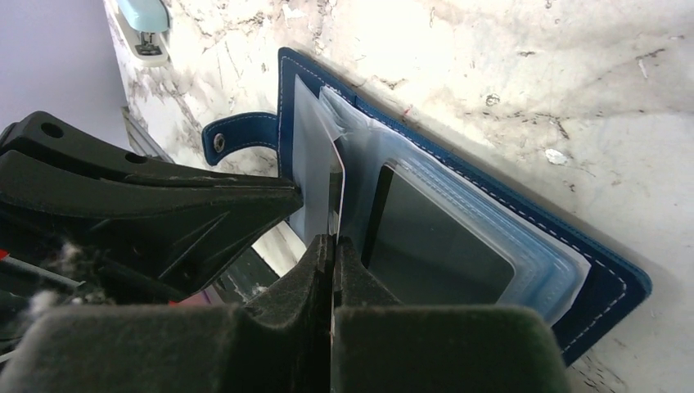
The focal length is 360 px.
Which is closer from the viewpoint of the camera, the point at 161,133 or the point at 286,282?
the point at 286,282

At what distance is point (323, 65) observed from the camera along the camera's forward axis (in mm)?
155

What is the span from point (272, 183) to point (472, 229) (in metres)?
0.106

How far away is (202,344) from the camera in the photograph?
0.103ft

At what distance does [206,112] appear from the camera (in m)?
0.287

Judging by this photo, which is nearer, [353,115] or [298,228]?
[353,115]

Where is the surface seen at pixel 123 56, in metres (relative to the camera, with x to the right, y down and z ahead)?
(-0.308, -0.194, 0.481)

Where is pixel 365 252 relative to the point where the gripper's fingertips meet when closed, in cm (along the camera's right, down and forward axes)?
(1.3, 0.6, 1.6)

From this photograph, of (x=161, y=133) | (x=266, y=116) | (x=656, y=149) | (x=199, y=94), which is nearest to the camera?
(x=656, y=149)

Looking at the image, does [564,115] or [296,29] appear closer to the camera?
[564,115]

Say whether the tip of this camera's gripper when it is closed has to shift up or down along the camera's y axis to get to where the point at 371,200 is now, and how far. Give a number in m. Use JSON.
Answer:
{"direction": "up", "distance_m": 0.018}

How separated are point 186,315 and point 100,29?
0.671m

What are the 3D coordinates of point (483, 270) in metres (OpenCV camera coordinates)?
(0.044, 0.024, 0.117)

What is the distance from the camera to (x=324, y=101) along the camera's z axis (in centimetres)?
15.5

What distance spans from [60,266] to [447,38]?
168 mm

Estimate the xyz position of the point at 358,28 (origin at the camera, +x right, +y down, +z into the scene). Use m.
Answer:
(0.004, -0.064, 0.133)

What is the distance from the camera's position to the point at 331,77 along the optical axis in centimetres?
14.9

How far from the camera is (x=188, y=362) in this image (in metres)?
0.030

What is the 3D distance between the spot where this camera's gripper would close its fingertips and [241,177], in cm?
6.5

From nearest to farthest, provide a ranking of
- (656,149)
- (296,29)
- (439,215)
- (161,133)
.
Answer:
(656,149), (439,215), (296,29), (161,133)

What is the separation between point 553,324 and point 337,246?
7.2cm

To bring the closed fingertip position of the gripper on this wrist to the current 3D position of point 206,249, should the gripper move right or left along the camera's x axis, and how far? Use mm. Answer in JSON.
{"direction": "left", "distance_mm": 68}

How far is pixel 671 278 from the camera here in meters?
0.080

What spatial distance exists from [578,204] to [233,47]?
205 mm

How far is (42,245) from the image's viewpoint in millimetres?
137

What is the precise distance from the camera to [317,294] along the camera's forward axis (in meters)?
0.089

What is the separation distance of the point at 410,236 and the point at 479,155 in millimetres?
44
